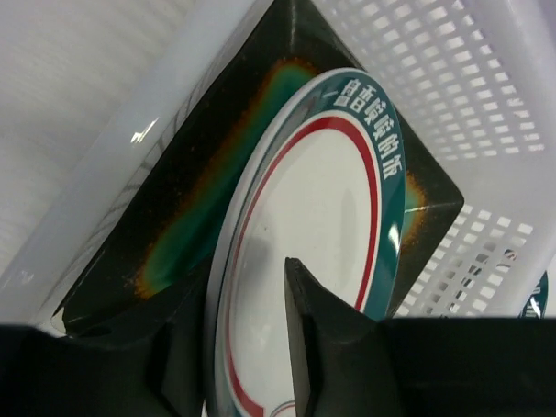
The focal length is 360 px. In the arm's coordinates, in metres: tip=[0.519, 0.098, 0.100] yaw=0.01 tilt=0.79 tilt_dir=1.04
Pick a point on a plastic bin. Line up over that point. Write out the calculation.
Plastic bin: at (483, 83)
Where the gripper would land: (241, 258)
Gap right in the image ≈ 0.152 m
Gap up in the image ≈ 0.082 m
Image right, in the arm's axes = (cos(yaw), sin(yaw)) = (cos(0.01), sin(0.01)) = (1.000, 0.010)
Image up, in the arm's axes = (-sin(yaw), cos(yaw)) = (-0.010, 1.000)
Move = gap right × image right + gap up × image up = 0.152 × (1.000, 0.010) + 0.082 × (-0.010, 1.000) = (0.151, 0.084) m
New position = tip + move = (0.519, 0.098) + (0.151, 0.084) = (0.670, 0.182) m
Distance to move = √(0.151² + 0.084²) = 0.173 m
Lined up already (within 0.02 m)? 0.173 ≥ 0.02, so no
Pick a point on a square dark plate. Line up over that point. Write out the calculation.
Square dark plate: at (199, 193)
Where the gripper would land: (241, 258)
Gap right in the image ≈ -0.007 m
Gap up in the image ≈ 0.025 m
Image right, in the arm's axes = (cos(yaw), sin(yaw)) = (cos(0.01), sin(0.01)) = (1.000, 0.010)
Image up, in the arm's axes = (-sin(yaw), cos(yaw)) = (-0.010, 1.000)
Move = gap right × image right + gap up × image up = -0.007 × (1.000, 0.010) + 0.025 × (-0.010, 1.000) = (-0.007, 0.025) m
New position = tip + move = (0.519, 0.098) + (-0.007, 0.025) = (0.512, 0.123) m
Distance to move = √((-0.007)² + 0.025²) = 0.026 m
Lined up already (within 0.02 m)? 0.026 ≥ 0.02, so no
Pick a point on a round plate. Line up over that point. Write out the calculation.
Round plate: at (327, 211)
Where the gripper would land: (241, 258)
Gap right in the image ≈ 0.057 m
Gap up in the image ≈ 0.013 m
Image right, in the arm's axes = (cos(yaw), sin(yaw)) = (cos(0.01), sin(0.01)) = (1.000, 0.010)
Image up, in the arm's axes = (-sin(yaw), cos(yaw)) = (-0.010, 1.000)
Move = gap right × image right + gap up × image up = 0.057 × (1.000, 0.010) + 0.013 × (-0.010, 1.000) = (0.057, 0.014) m
New position = tip + move = (0.519, 0.098) + (0.057, 0.014) = (0.576, 0.112) m
Distance to move = √(0.057² + 0.014²) = 0.059 m
Lined up already (within 0.02 m)? 0.059 ≥ 0.02, so no
